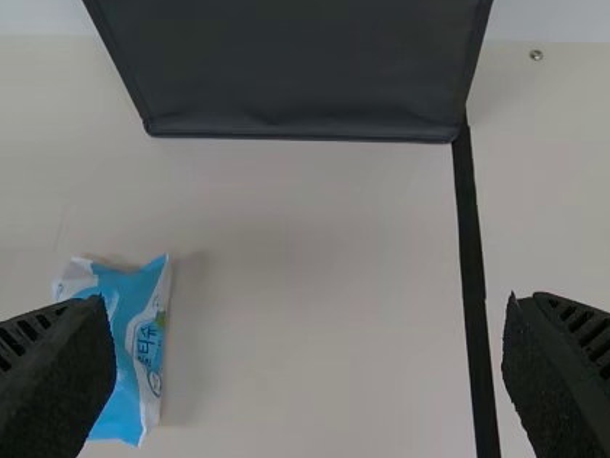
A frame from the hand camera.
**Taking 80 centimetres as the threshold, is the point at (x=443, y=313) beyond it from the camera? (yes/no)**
No.

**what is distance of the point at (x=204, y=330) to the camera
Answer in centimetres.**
46.1

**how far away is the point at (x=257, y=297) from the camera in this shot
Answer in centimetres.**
47.3

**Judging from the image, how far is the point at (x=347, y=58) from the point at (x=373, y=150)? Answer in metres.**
0.100

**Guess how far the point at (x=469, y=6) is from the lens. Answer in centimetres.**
42.0

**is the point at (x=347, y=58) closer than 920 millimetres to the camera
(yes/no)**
Yes.

